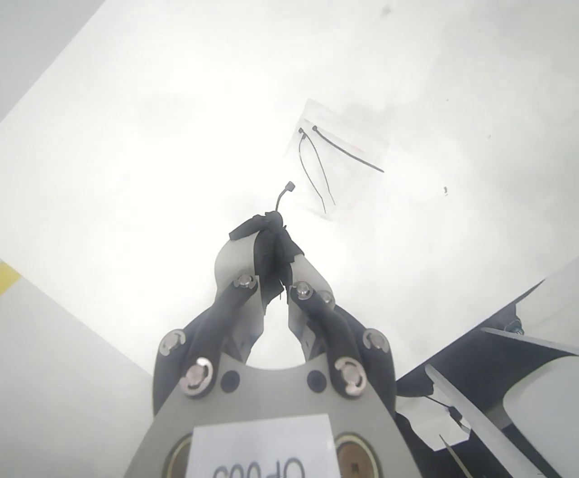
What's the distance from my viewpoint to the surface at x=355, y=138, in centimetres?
24.0
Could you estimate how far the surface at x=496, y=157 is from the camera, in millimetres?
251
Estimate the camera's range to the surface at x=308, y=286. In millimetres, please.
92
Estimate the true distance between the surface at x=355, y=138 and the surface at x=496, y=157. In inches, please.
7.2
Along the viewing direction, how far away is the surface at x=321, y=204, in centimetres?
25.6
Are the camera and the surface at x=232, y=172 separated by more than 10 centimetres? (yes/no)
Yes
